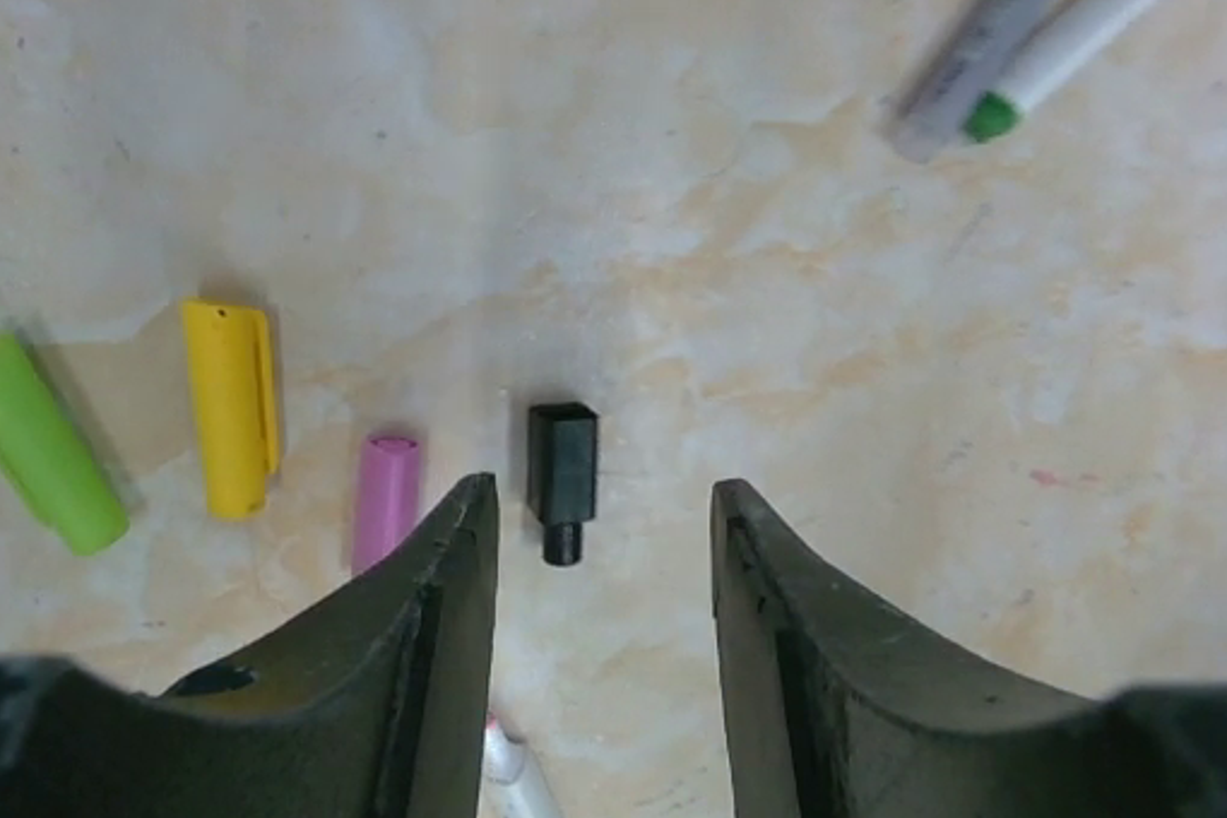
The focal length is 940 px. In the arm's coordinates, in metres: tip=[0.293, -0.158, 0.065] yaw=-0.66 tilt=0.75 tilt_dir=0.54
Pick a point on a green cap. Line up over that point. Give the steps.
Green cap: at (6, 400)
Spot straight below the gripper: (541, 439)
Gap right in the image ≈ -0.095 m
Gap up in the image ≈ 0.016 m
Image right, in the arm's axes = (cos(yaw), sin(yaw)) = (cos(-0.66), sin(-0.66)) = (0.790, -0.613)
Image up, in the arm's axes = (-sin(yaw), cos(yaw)) = (0.613, 0.790)
Move = gap right × image right + gap up × image up = -0.095 × (0.790, -0.613) + 0.016 × (0.613, 0.790) = (-0.065, 0.071) m
Goal = tip + move = (0.293, -0.158) + (-0.065, 0.071) = (0.228, -0.087) m
Length of the move = √((-0.065)² + 0.071²) = 0.096 m
Lined up before the move (within 0.02 m)? 0.096 ≥ 0.02, so no
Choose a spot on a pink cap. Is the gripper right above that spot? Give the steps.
Pink cap: at (390, 460)
Spot straight below the gripper: (541, 439)
Gap right in the image ≈ -0.030 m
Gap up in the image ≈ -0.002 m
Image right, in the arm's axes = (cos(yaw), sin(yaw)) = (cos(-0.66), sin(-0.66)) = (0.790, -0.613)
Image up, in the arm's axes = (-sin(yaw), cos(yaw)) = (0.613, 0.790)
Move = gap right × image right + gap up × image up = -0.030 × (0.790, -0.613) + (-0.002) × (0.613, 0.790) = (-0.025, 0.017) m
Goal = tip + move = (0.293, -0.158) + (-0.025, 0.017) = (0.268, -0.141) m
Length of the move = √((-0.025)² + 0.017²) = 0.030 m
Lined up (within 0.02 m)? 0.030 ≥ 0.02, so no
